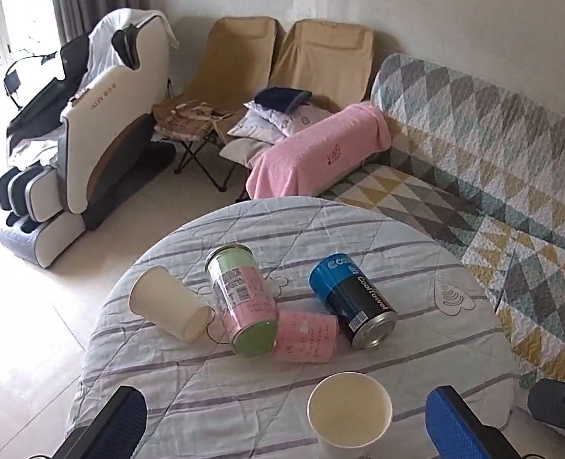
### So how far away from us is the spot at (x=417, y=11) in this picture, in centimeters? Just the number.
123.0

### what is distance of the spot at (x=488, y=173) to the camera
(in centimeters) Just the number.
116.1

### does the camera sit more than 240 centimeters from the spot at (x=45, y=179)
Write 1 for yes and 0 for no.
0

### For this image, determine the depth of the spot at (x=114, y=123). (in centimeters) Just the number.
162.1

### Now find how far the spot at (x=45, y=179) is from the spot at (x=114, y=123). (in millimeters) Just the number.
440

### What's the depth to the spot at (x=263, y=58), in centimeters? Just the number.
177.8

